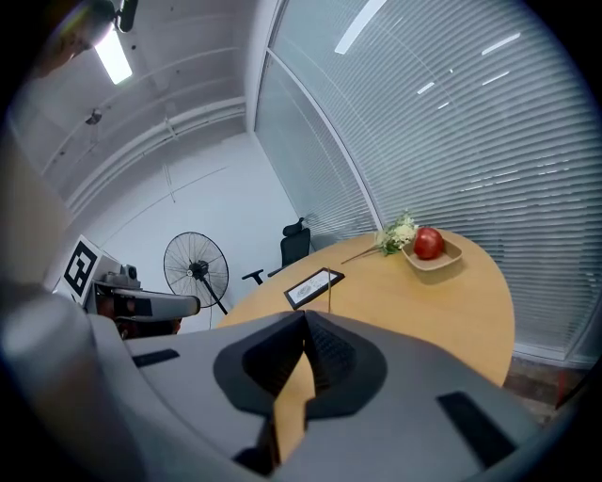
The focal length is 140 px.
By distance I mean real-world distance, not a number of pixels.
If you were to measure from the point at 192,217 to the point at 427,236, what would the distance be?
6.842 ft

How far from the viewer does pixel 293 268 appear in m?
0.832

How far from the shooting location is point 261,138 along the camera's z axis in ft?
4.956

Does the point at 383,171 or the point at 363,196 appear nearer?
the point at 383,171

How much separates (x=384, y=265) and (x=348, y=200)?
23.66 inches

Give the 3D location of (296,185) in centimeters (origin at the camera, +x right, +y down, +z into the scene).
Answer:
(-6.4, -56.3, 137.8)

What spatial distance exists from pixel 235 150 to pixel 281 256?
1.564 metres

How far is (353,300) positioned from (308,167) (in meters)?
1.060

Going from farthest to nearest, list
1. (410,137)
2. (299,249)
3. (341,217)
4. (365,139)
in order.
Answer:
(299,249) > (341,217) > (365,139) > (410,137)

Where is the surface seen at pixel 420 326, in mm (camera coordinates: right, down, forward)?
(194, 139, 173)

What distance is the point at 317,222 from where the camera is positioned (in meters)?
1.389

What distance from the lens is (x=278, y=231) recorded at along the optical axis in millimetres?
1714

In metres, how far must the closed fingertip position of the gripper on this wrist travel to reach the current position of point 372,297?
0.277

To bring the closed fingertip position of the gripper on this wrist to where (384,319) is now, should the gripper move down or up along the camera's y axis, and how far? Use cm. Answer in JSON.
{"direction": "down", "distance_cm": 9.6}

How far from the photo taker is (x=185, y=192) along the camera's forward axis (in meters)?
1.471

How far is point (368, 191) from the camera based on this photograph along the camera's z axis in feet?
2.291

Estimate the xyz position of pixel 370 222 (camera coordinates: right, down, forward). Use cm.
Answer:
(41.2, -11.7, 82.2)

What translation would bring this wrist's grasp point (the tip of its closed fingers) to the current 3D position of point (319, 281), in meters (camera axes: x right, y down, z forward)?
(0.067, 0.093, 0.407)

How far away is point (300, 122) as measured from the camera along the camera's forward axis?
0.859 metres

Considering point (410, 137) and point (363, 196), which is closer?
point (410, 137)

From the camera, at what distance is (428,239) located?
0.278 m

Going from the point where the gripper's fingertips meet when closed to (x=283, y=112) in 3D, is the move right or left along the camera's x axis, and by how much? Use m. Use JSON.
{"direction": "left", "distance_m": 0.153}

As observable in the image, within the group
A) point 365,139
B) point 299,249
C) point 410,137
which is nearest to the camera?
point 410,137

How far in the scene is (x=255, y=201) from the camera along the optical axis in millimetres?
1662

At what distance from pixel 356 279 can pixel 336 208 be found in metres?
0.729

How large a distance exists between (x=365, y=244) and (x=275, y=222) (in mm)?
1259

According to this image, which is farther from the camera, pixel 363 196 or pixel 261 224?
pixel 261 224
